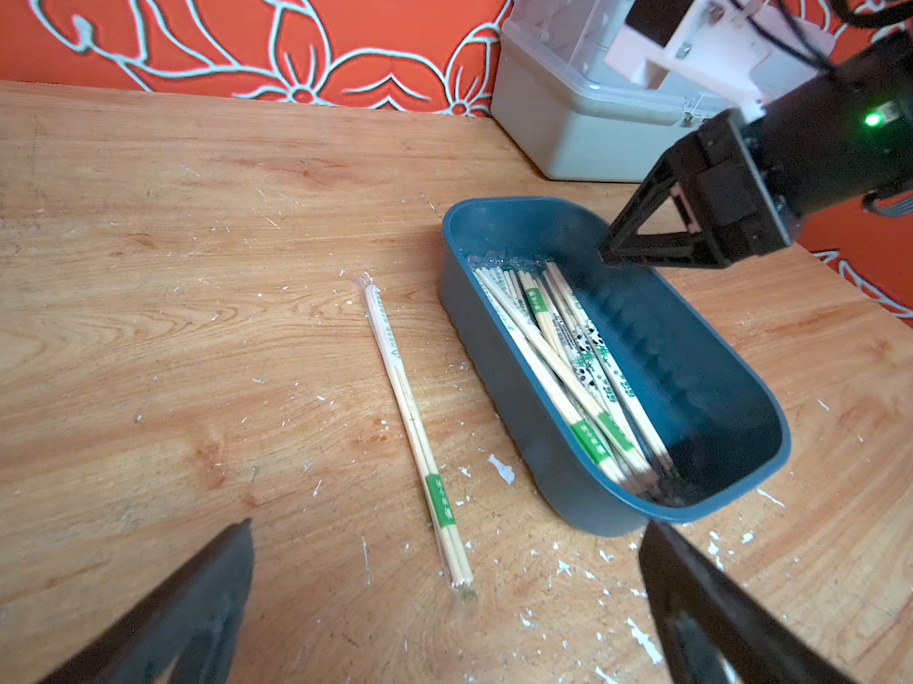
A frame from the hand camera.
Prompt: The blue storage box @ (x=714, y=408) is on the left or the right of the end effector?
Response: Right.

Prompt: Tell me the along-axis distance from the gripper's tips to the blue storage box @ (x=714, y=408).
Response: Approx. 164 mm.

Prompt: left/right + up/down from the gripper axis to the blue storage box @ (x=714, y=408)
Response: Right 194 mm / down 96 mm.

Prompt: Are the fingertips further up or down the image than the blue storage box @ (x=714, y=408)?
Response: Down.

